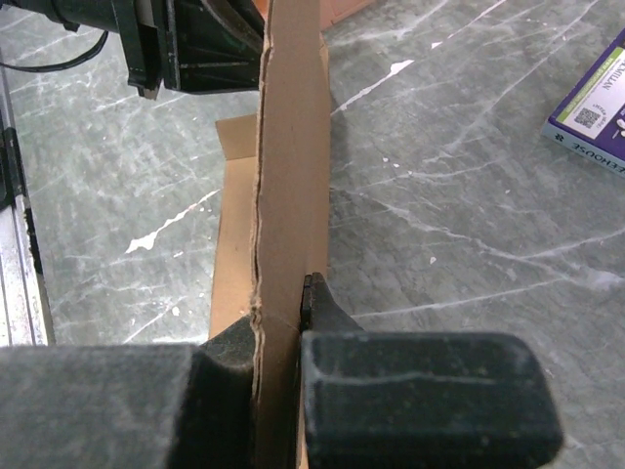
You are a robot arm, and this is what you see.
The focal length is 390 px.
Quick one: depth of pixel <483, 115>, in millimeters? 307 millimeters
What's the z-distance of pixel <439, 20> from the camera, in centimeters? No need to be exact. 34 centimeters
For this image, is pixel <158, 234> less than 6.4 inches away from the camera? no
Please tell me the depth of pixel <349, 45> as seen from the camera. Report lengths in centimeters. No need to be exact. 37 centimeters
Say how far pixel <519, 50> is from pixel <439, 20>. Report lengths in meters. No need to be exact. 0.08 meters
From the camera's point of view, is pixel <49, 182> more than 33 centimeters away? yes
